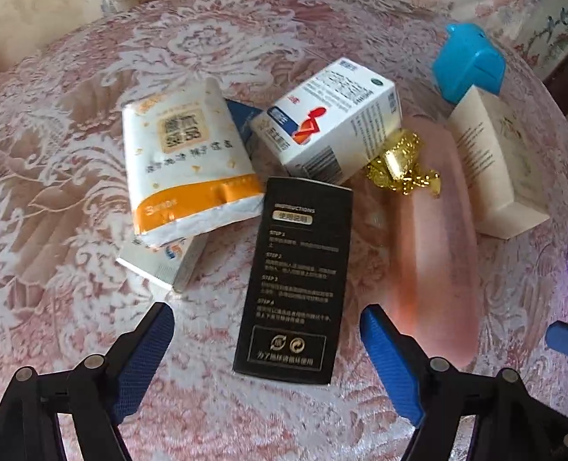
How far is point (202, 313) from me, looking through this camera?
approximately 5.2in

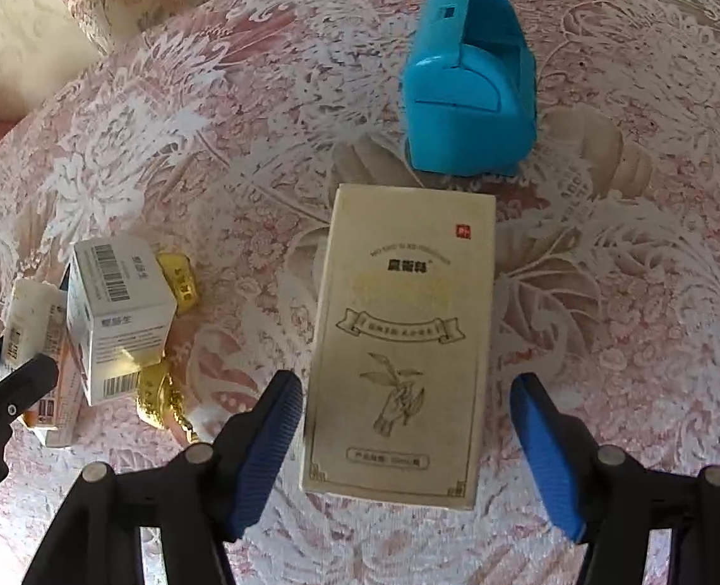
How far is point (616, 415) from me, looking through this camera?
approximately 4.9in

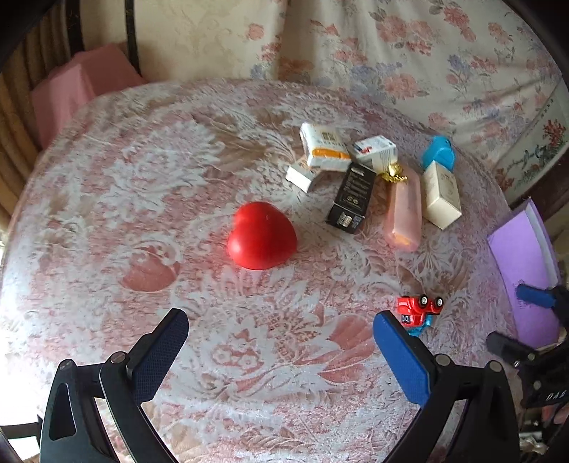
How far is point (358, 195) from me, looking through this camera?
approximately 9.5in

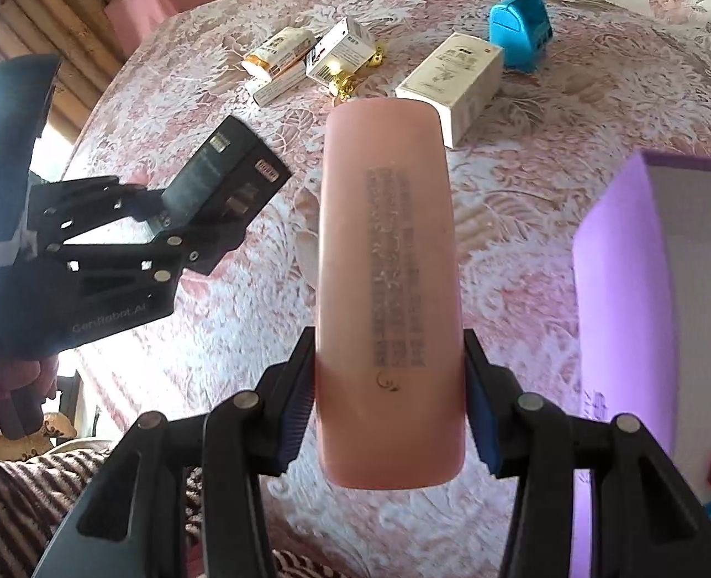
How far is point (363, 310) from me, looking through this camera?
approximately 4.2in

